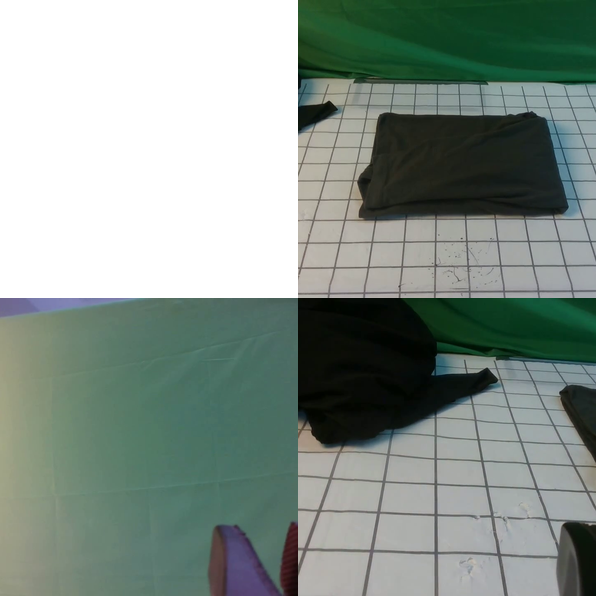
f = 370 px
<question>Please tell me the depth of the surface at <190, 570> as seen from the camera. (in centimeters) Just the number.</question>
<answer>62.2</answer>
<question>Depth estimate for the green cloth at <102, 443>, please. (in centimeters) Just the number.</question>
<answer>66.7</answer>
<question>How far do you reckon the green cloth at <102, 443> is from the surface at <152, 354>? (in centimeters) Just the number.</question>
<answer>17.8</answer>
